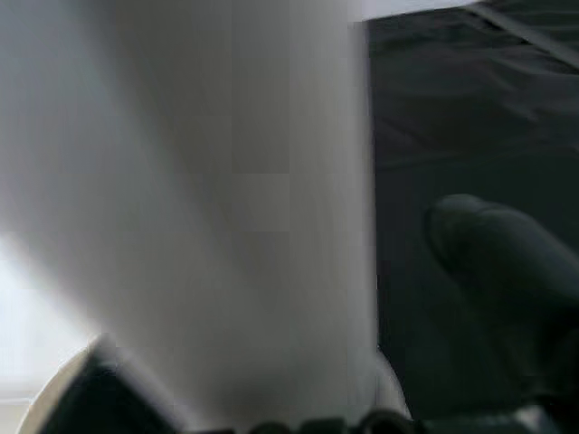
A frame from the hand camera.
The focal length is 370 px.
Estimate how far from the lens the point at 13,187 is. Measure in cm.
The camera is 6.9 centimetres from the point at 13,187.
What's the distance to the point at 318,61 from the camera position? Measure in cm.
Looks like 6.8 centimetres.
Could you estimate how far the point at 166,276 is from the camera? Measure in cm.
The point at 166,276 sits about 8.3 centimetres away.
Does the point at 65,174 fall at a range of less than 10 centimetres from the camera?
Yes.
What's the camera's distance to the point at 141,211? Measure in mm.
About 68 millimetres.
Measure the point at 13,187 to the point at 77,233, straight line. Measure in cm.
1.4 centimetres
